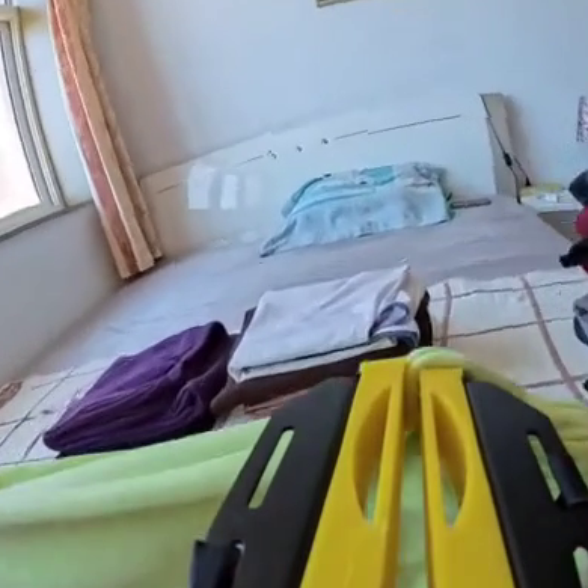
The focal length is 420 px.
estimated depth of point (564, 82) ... 180.1 cm
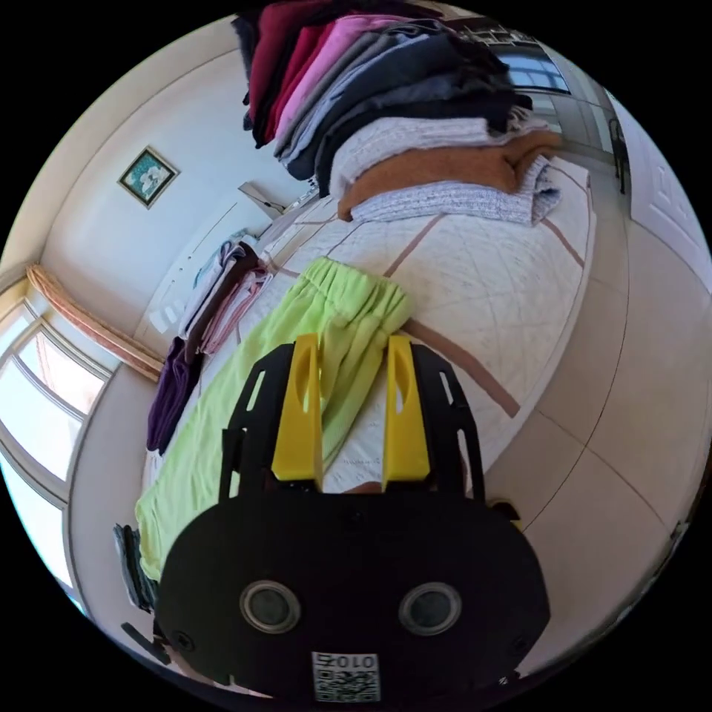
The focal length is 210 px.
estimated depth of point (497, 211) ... 15.0 cm
